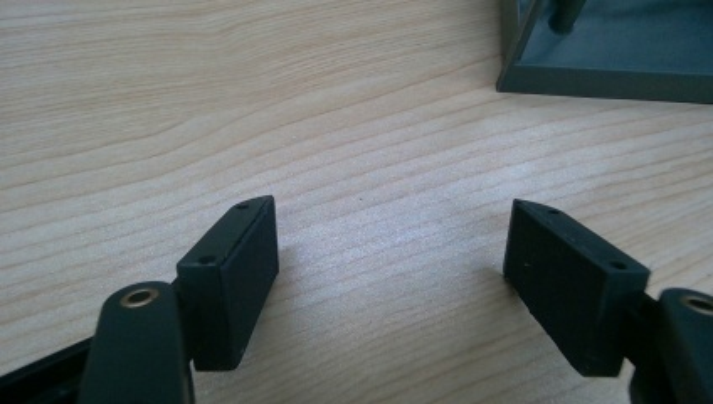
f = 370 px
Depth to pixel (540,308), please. Around 7.9 cm.
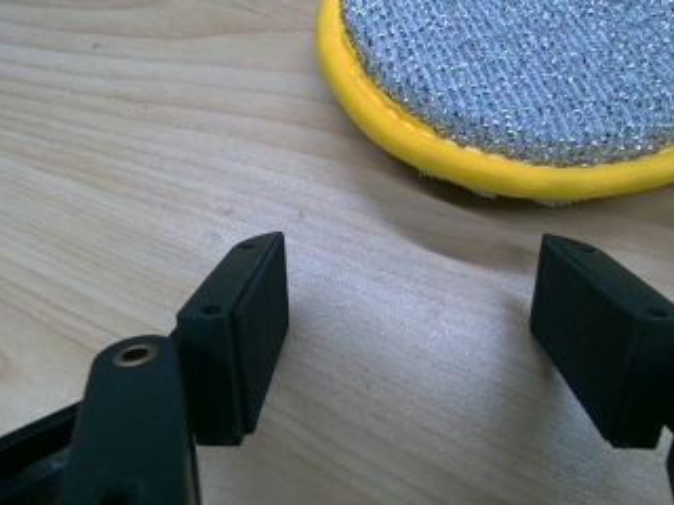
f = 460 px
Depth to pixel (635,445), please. Around 6.7 cm.
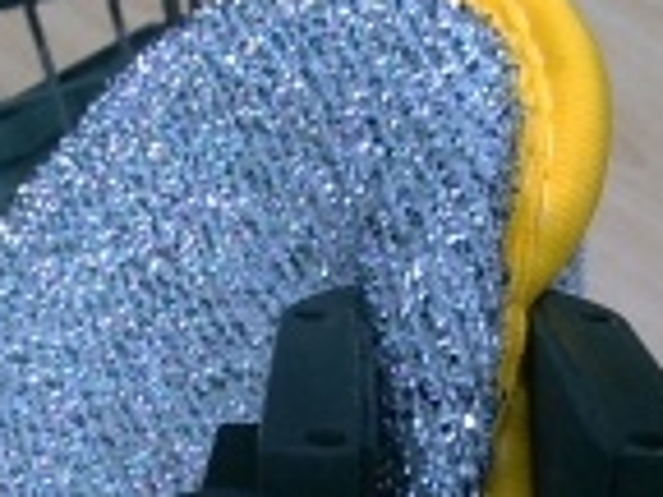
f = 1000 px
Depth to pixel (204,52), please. Around 11.7 cm.
